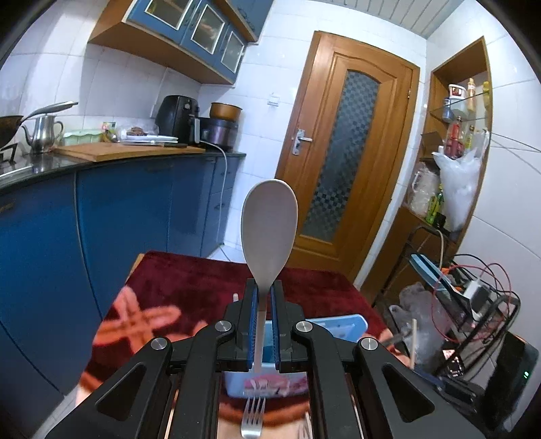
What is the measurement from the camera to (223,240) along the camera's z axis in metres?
1.763

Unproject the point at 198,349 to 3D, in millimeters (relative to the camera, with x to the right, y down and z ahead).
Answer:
(-24, 41, 62)

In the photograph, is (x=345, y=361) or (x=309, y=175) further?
(x=309, y=175)

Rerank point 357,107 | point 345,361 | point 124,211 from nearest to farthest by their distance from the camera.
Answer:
point 345,361, point 124,211, point 357,107

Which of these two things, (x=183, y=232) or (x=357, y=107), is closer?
(x=183, y=232)

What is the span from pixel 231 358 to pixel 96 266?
0.705 m

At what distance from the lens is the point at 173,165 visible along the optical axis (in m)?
0.771

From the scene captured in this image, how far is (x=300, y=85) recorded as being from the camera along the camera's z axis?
1.176m

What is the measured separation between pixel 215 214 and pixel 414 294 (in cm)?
125.0

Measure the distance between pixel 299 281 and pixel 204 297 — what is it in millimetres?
243

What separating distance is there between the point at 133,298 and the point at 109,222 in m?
0.378

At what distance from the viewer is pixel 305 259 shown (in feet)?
5.154

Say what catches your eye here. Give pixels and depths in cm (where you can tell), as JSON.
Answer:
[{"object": "box", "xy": [338, 326], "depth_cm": 27.0}, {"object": "fork", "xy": [253, 417]}, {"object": "grey spoon", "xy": [269, 230], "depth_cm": 10.1}]

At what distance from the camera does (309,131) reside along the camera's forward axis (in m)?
1.241

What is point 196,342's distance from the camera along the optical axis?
0.214 ft

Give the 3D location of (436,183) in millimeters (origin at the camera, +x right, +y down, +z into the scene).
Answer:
(1003, -281, 902)

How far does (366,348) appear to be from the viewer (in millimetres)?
60

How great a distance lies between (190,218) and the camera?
3.537 ft
